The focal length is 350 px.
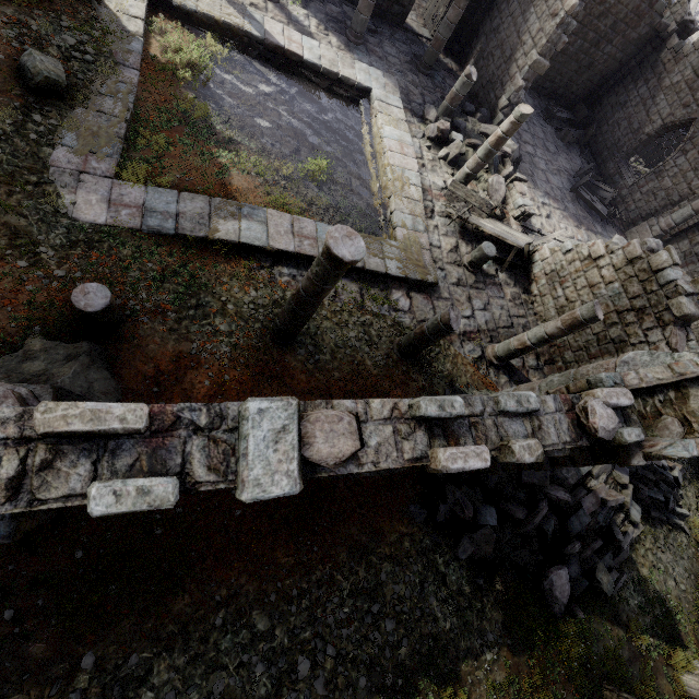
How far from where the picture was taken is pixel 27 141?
23.8 ft

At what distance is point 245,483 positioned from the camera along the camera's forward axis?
2.73 meters

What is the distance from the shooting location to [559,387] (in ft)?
19.7

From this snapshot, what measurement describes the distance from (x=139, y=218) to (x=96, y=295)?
2.80m

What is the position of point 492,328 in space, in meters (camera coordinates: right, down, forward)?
(4.76, -0.71, 11.68)

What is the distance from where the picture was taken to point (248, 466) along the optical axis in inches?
109

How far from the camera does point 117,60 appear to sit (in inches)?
357

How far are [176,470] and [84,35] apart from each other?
11909 mm

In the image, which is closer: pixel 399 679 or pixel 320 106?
pixel 399 679

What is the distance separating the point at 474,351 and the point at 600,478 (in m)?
4.83

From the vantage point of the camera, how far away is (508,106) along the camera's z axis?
1509 cm

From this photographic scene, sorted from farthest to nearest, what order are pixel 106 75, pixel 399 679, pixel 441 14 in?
pixel 441 14 → pixel 106 75 → pixel 399 679

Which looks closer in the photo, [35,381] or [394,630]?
[35,381]

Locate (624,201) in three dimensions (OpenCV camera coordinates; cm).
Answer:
(1515, -816, 1928)

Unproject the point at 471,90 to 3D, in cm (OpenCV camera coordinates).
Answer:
(587, -1251, 1686)

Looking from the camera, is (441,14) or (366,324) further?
(441,14)

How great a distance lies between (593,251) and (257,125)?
11379 mm

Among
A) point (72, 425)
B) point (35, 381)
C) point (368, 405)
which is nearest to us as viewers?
point (72, 425)

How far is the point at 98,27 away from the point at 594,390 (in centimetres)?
1404

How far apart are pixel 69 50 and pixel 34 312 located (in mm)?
7016

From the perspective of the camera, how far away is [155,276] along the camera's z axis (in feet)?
24.3

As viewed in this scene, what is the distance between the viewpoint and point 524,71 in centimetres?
1410

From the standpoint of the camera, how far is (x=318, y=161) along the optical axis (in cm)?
1144
